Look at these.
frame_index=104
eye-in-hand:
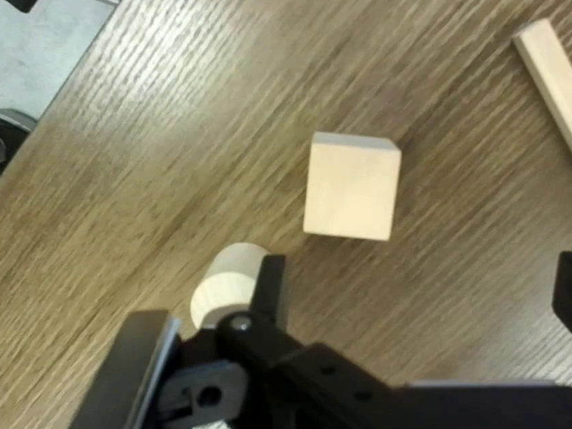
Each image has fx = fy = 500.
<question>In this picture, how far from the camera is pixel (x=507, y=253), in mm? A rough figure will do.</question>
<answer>193 mm</answer>
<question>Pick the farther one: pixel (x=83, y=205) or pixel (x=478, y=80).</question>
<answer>pixel (x=83, y=205)</answer>
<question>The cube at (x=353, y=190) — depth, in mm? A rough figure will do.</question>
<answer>163 mm</answer>
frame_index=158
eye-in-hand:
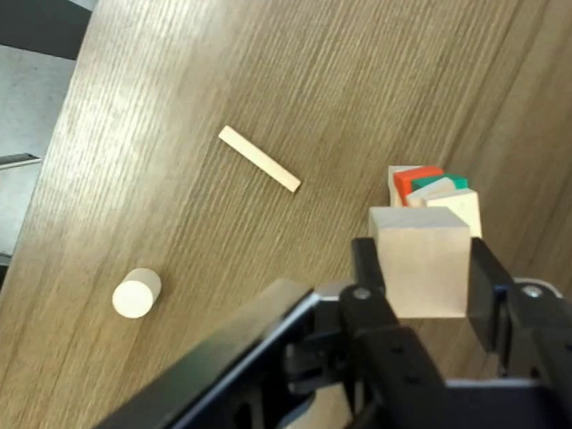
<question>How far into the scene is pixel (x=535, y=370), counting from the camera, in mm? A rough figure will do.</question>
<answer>97 mm</answer>
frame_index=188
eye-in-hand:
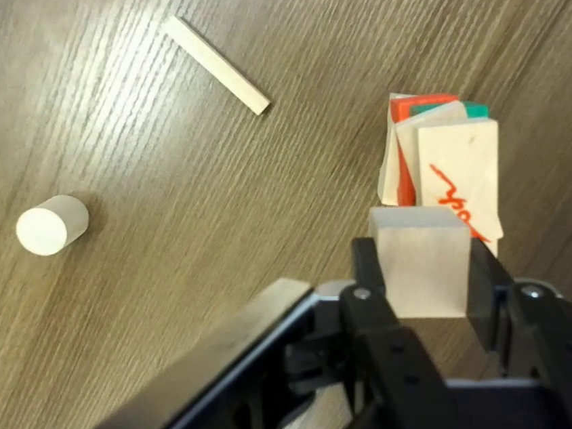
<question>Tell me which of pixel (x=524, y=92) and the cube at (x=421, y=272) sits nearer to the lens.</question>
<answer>the cube at (x=421, y=272)</answer>
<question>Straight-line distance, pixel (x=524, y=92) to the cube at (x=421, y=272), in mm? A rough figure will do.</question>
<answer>186 mm</answer>
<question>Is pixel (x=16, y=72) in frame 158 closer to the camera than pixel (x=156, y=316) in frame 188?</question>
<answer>no</answer>
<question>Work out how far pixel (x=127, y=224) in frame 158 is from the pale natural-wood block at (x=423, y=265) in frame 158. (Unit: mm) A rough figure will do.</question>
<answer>292 mm</answer>
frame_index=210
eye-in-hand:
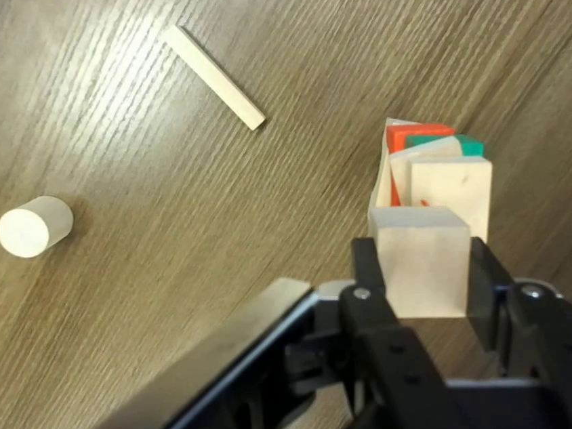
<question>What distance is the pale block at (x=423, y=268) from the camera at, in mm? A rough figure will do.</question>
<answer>159 mm</answer>
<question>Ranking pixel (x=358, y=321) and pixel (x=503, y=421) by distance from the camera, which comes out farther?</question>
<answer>pixel (x=358, y=321)</answer>
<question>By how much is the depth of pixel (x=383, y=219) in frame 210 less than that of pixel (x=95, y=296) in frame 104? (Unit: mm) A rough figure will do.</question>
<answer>55 mm</answer>
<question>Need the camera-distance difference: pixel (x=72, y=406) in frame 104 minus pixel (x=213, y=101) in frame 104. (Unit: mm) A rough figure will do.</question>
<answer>48 mm</answer>
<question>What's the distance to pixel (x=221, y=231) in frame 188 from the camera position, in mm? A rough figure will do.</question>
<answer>329 mm</answer>
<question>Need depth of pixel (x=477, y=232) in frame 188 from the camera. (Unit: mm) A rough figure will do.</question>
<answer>200 mm</answer>
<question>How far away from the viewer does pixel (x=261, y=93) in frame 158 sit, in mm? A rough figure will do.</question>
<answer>378 mm</answer>
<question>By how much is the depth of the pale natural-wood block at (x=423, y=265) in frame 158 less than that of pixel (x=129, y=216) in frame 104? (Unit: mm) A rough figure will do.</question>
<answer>49 mm</answer>
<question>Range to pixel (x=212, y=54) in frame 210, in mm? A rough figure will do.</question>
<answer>291 mm</answer>
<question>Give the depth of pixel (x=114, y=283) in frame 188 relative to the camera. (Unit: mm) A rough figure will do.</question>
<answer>346 mm</answer>
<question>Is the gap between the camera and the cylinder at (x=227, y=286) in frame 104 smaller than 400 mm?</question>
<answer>yes</answer>
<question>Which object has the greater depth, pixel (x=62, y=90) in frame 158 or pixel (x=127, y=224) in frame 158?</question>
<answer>pixel (x=62, y=90) in frame 158</answer>
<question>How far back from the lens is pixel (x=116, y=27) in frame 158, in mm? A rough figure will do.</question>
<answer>368 mm</answer>
